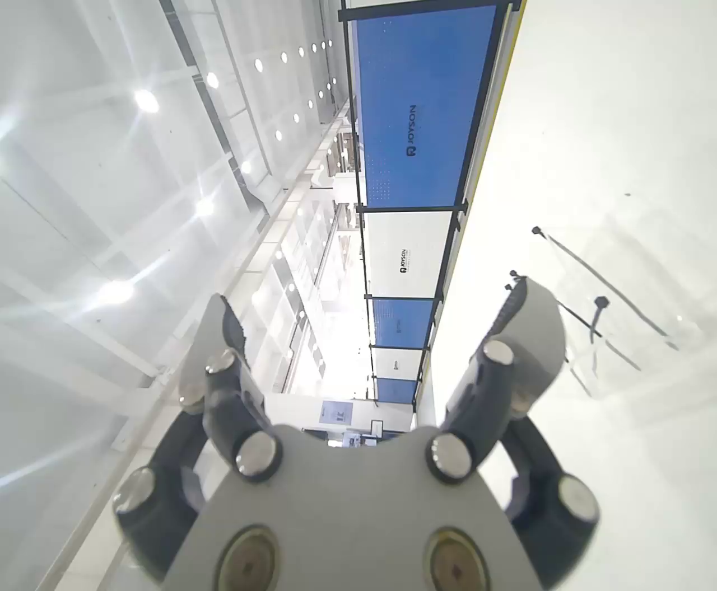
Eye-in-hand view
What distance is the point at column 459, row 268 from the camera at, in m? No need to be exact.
roughly 0.59m
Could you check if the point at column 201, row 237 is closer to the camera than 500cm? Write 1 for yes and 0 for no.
1
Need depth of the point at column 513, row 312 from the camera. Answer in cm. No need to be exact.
roughly 9cm
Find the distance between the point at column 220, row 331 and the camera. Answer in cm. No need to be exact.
roughly 10cm
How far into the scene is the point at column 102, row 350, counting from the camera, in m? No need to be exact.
roughly 2.66m
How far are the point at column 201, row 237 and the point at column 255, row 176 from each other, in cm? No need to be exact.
roughly 159cm
